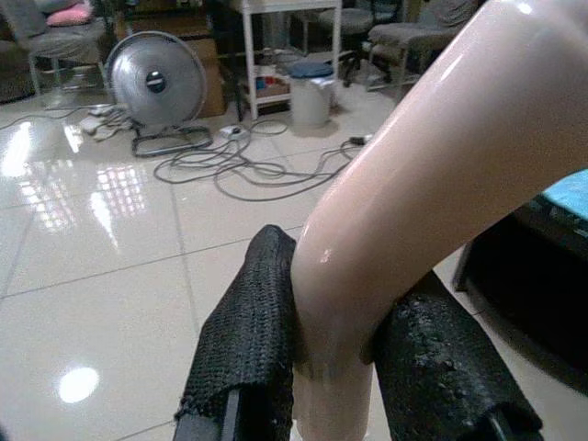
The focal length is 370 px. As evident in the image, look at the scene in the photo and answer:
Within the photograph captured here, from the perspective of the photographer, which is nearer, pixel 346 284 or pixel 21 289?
pixel 346 284

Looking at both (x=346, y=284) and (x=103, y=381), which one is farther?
(x=103, y=381)

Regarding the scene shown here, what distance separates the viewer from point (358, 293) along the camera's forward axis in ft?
0.21

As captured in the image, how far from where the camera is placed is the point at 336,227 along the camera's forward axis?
65mm

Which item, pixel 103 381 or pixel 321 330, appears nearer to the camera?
pixel 321 330

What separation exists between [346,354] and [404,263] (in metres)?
0.03

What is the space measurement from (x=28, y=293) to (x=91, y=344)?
1.034ft

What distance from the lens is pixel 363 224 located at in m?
0.06

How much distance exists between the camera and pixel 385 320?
2.77 inches

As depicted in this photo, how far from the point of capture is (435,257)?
6.5 centimetres

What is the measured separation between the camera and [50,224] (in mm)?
1369

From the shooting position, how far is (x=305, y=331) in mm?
74

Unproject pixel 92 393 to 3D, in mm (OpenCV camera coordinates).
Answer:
(-468, 408, 873)

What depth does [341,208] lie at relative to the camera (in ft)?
0.21

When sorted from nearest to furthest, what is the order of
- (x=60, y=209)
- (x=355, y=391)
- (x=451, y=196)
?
(x=451, y=196) → (x=355, y=391) → (x=60, y=209)

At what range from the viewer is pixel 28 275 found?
117.2cm

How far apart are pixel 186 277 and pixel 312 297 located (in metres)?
1.14

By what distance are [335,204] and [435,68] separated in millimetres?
28

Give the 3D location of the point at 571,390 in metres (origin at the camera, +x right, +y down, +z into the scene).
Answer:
(0.641, 0.398, 0.871)

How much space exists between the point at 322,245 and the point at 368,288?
1.1 centimetres

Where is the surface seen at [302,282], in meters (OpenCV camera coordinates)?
(0.002, 0.012, 0.071)

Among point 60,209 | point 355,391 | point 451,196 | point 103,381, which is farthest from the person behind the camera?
point 60,209
